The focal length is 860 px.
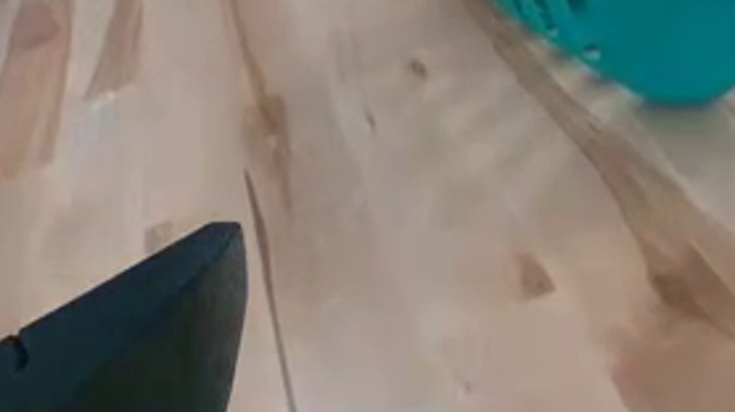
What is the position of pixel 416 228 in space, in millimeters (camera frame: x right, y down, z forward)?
(18, 7, 306)

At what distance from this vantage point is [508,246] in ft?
0.94

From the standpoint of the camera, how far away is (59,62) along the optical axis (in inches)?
19.78

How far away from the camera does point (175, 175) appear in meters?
0.38

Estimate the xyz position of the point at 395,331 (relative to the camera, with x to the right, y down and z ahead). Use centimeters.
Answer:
(0.9, 3.8, 27.3)

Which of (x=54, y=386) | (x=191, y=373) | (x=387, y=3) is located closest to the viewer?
(x=54, y=386)

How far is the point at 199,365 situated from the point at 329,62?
32.9cm

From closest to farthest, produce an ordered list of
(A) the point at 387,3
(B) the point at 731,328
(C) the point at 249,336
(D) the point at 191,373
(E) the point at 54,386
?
(E) the point at 54,386
(D) the point at 191,373
(B) the point at 731,328
(C) the point at 249,336
(A) the point at 387,3

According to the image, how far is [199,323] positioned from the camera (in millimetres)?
94

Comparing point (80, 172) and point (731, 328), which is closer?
point (731, 328)

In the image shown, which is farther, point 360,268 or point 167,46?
point 167,46

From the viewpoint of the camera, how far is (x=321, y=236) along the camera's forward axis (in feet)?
1.04

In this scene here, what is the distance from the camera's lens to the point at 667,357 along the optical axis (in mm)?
235

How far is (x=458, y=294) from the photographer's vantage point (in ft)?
0.91

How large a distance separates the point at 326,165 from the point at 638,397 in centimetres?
16.5

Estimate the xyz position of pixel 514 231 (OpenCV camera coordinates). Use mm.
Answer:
(50, 8, 290)

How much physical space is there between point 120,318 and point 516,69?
300 millimetres

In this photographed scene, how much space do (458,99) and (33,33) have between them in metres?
0.32

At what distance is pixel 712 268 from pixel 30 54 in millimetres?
422

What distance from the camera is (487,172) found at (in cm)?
31.6

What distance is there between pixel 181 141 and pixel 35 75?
15.2 cm

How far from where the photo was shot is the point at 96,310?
8.4cm

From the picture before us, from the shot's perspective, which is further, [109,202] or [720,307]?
[109,202]
